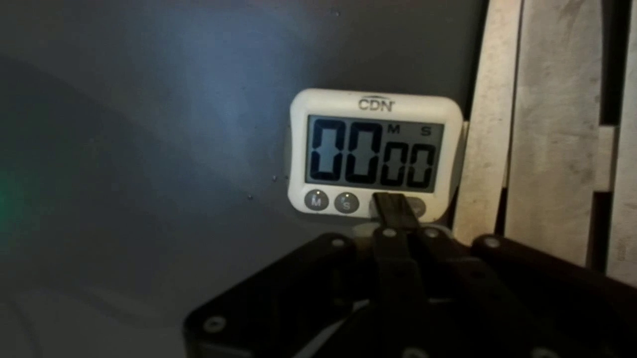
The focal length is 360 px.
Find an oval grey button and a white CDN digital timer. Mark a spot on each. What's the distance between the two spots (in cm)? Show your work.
Oval grey button: pixel (346, 203), depth: about 18.0 cm
White CDN digital timer: pixel (374, 139), depth: about 17.0 cm
Gap across the image: about 3.3 cm
Depth gap = 18.0 - 17.0 = 1.0 cm
Total distance = sqrt(gap across the image^2 + depth gap^2) = sqrt(3.3^2 + 1.0^2) = 3.4 cm
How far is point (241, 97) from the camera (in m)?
0.195
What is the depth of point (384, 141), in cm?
17.0
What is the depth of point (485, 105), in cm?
17.8
